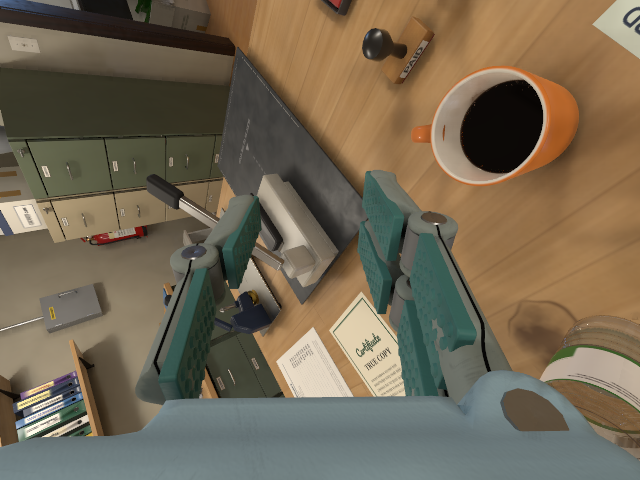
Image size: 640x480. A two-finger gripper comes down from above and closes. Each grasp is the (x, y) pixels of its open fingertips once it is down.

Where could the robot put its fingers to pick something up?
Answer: [[508, 181], [529, 69]]

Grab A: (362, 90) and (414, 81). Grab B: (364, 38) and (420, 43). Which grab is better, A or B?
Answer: B

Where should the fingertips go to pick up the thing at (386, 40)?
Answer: [[377, 65], [401, 27]]

